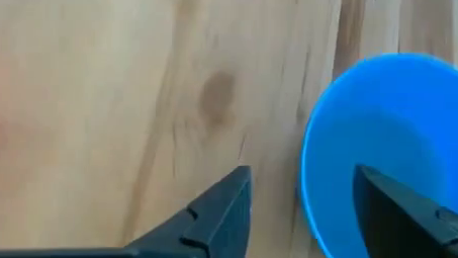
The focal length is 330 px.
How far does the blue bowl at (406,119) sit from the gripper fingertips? 104 mm
